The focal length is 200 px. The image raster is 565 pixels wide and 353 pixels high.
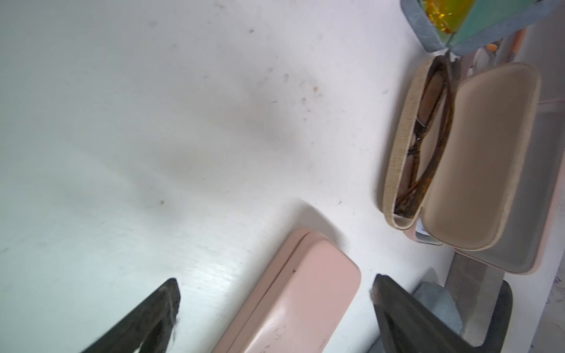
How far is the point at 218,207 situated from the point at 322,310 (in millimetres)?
111

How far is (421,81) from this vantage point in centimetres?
18.4

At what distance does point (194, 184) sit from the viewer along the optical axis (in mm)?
137

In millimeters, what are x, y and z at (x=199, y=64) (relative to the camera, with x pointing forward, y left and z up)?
(130, 53, 67)

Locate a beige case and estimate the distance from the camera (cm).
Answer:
(477, 159), 17.6 cm

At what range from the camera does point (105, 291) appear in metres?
0.125

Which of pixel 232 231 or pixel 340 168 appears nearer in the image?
pixel 232 231

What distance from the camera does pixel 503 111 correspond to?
0.561ft

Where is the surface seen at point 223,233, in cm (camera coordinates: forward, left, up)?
(14.9, 4.3, -4.1)

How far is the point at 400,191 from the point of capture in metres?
0.197

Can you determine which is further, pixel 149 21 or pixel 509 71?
pixel 509 71

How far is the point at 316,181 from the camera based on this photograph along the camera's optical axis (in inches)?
6.89

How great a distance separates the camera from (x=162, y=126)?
4.97 inches

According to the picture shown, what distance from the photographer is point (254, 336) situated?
0.134 meters

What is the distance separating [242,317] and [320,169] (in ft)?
0.416

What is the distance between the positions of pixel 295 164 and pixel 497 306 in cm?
38.0

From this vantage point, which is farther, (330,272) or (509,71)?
(509,71)

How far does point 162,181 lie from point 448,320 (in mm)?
335
